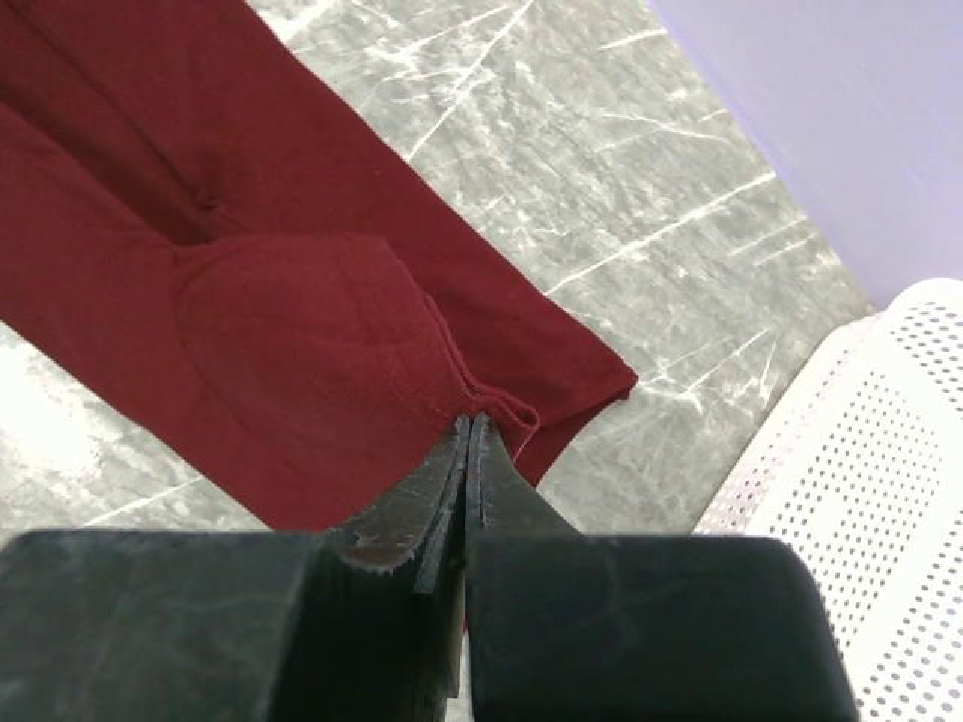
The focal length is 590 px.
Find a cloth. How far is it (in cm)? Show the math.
Pixel: (232, 181)
Edges: (116, 406), (373, 134)
Size in the image = √((373 − 116)² + (406 − 134)²) = 374 px
True size ≈ 22.9 cm
Distance from the camera = focal length × true size / size in the image = 590 × 22.9 / 374 = 36.1 cm
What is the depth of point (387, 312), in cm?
20.4
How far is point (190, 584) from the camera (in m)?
0.032
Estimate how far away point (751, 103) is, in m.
0.475
